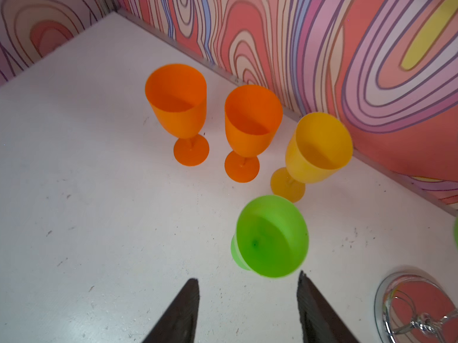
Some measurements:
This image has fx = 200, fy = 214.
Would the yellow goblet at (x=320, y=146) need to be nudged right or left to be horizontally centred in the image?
left
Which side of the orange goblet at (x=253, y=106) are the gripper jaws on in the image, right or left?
left
